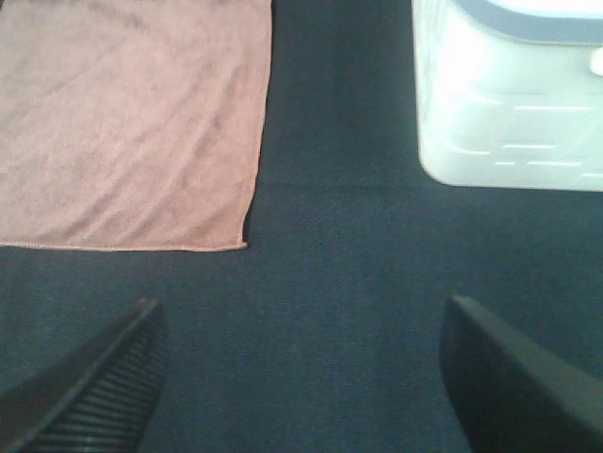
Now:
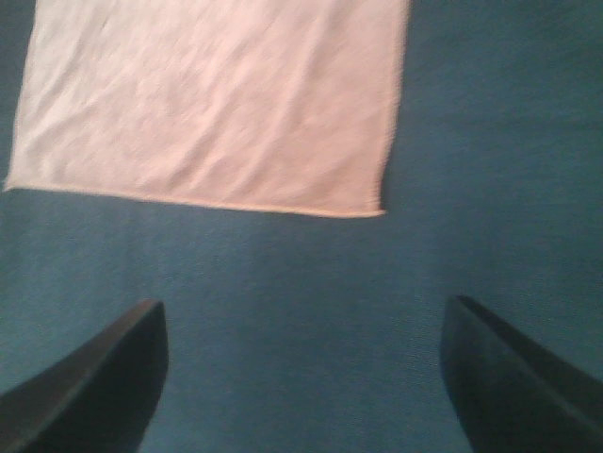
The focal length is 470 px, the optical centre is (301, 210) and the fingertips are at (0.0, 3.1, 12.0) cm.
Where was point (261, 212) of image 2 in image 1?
[149, 251]
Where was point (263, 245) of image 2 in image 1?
[147, 279]
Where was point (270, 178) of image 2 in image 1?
[159, 226]
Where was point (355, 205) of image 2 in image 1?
[226, 241]
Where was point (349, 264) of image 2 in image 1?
[218, 287]
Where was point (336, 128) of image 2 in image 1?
[213, 190]
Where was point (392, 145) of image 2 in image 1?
[252, 201]
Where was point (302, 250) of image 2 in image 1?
[181, 280]
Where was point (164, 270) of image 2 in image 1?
[47, 308]
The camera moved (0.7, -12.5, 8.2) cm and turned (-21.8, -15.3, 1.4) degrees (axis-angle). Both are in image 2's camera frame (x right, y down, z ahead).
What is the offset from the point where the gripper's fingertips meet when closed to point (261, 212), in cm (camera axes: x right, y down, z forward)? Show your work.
In image 1: (149, 251)
Lens distortion: small
Without the rotation = (149, 251) rotated by (21.8, 15.3, -1.4) degrees = (277, 72)
Parallax in y = 72 − 212 = -140 px
Pixels from centre = 72 − 210 = -138 px
Depth = (focal length × move down − pixels from centre × move ahead) / parallax = (470 × (-12.5) − (-138) × 8.2) / (-140) = (-5875 − (-1131.6)) / (-140) = -4743.4 / (-140) = 33.9 cm
Right of the camera = (x − centre x) × depth / focal length = (261 − 301) × 33.9 / 470 = -2.9 cm
Down from the camera = (y − centre y) × depth / focal length = (212 − 210) × 33.9 / 470 = 0.1 cm
From the fingertips = (right, down, depth) − fingertips = (-2.9, 0.1, 33.9) − (0.0, 3.1, 12.0) = (-2.9, -3.0, 21.9) cm
Between the fingers? no
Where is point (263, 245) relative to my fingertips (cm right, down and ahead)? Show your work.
In image 1: (147, 279)
Lens distortion: small
Without the rotation = (147, 279) rotated by (21.8, 15.3, -1.4) degrees = (277, 100)
Parallax in y = 100 − 245 = -145 px
Pixels from centre = 100 − 210 = -110 px
Depth = (focal length × move down − pixels from centre × move ahead) / parallax = (470 × (-12.5) − (-110) × 8.2) / (-145) = (-5875 − (-902)) / (-145) = -4973 / (-145) = 34.3 cm
Right of the camera = (x − centre x) × depth / focal length = (263 − 301) × 34.3 / 470 = -2.8 cm
Down from the camera = (y − centre y) × depth / focal length = (245 − 210) × 34.3 / 470 = 2.6 cm
From the fingertips = (right, down, depth) − fingertips = (-2.8, 2.6, 34.3) − (0.0, 3.1, 12.0) = (-2.8, -0.5, 22.3) cm
Between the fingers? no
